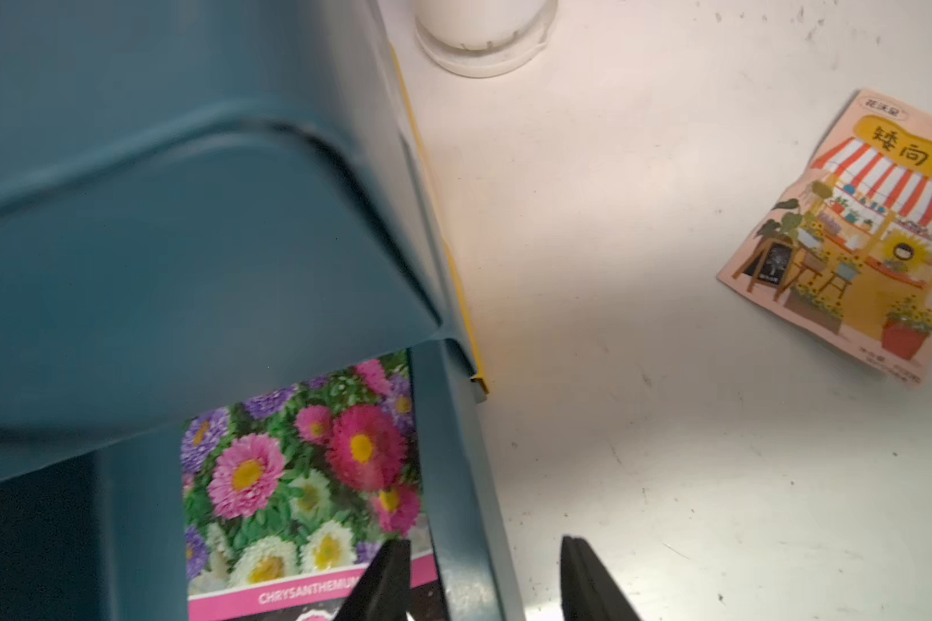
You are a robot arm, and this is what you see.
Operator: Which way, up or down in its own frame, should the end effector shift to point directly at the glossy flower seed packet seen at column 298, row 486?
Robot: down
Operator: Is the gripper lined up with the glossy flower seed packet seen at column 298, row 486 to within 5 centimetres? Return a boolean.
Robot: false
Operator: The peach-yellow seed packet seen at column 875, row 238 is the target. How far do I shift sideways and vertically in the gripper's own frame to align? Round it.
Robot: right: 25 centimetres, up: 3 centimetres
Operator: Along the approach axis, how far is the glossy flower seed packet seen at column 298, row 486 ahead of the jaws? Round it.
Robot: approximately 6 centimetres
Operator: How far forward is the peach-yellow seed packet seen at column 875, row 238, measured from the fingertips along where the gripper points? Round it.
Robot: approximately 19 centimetres
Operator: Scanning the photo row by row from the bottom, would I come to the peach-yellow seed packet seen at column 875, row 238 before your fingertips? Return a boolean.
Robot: false
